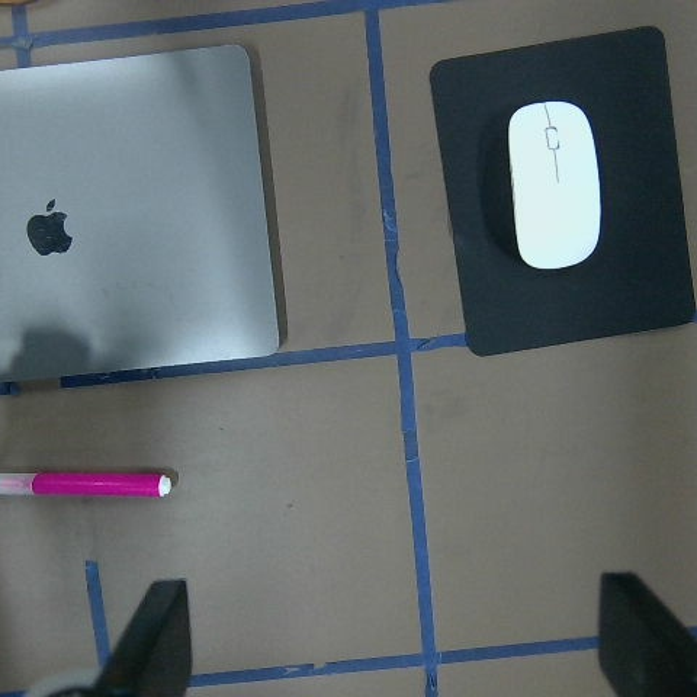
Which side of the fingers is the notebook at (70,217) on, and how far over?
202 mm left
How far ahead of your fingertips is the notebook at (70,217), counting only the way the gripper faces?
328 mm
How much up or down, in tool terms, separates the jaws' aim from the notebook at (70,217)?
114 mm up
